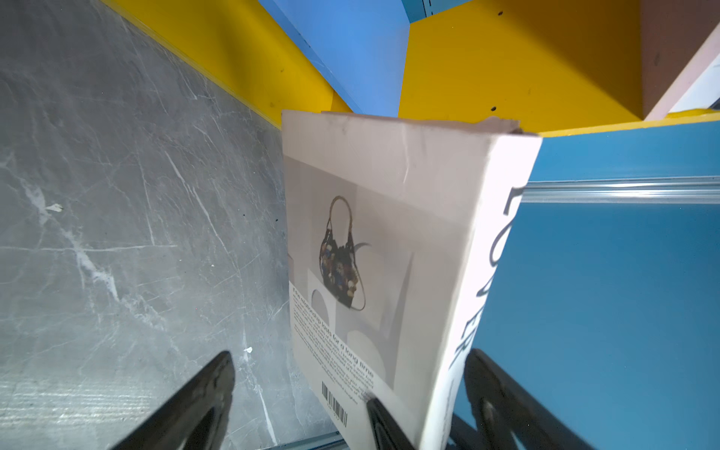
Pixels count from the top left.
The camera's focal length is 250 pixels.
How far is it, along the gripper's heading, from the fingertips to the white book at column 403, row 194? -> 2.2 centimeters.
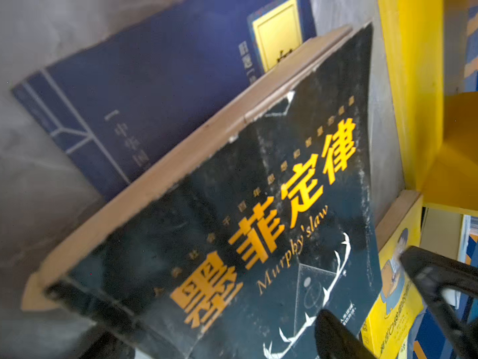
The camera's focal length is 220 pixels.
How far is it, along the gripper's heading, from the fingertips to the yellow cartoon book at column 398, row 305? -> 14.9 centimeters.
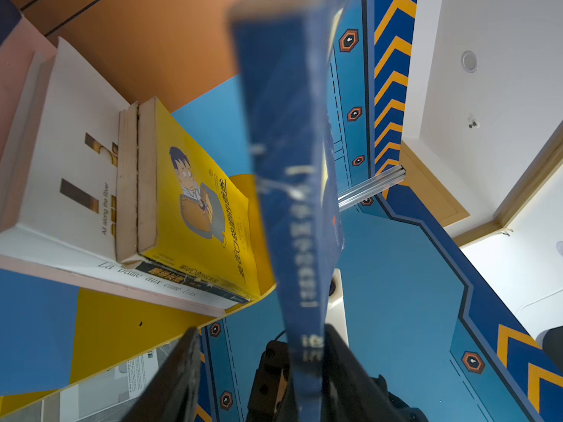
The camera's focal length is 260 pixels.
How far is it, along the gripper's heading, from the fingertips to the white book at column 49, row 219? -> 5.4 centimeters.
